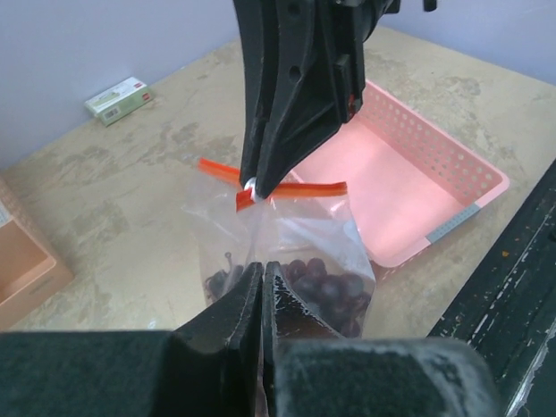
Q: Which object lies further away from the lens, the spot at (296, 215) or the spot at (419, 102)?
A: The spot at (419, 102).
